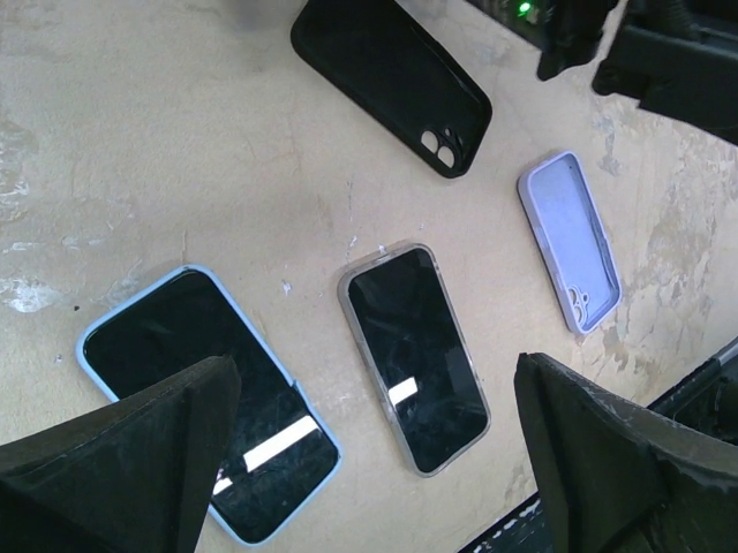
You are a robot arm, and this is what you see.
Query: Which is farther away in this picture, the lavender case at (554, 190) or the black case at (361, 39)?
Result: The lavender case is more distant.
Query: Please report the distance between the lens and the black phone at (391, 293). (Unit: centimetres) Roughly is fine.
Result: Estimated at 33 centimetres.
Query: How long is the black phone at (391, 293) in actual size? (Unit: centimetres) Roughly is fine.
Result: I'd put the black phone at (391, 293) at 15 centimetres.
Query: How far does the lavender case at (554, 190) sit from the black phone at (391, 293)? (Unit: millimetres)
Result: I get 191 millimetres.
